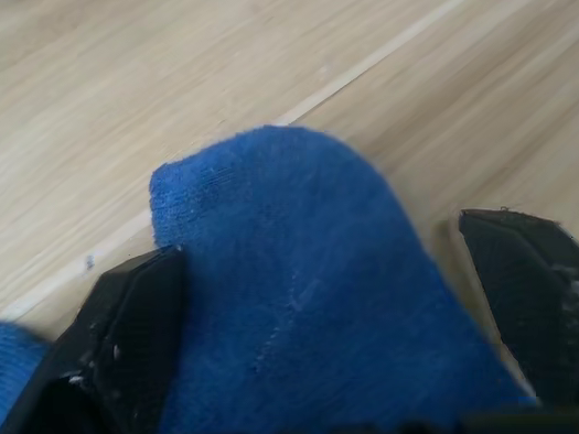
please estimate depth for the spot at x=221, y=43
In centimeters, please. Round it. About 14 centimeters.
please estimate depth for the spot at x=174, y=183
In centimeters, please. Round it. About 12 centimeters.
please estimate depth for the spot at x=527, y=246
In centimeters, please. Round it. About 8 centimeters.
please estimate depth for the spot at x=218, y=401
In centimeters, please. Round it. About 9 centimeters.
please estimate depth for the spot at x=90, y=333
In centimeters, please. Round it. About 7 centimeters.
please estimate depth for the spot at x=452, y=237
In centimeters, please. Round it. About 11 centimeters.
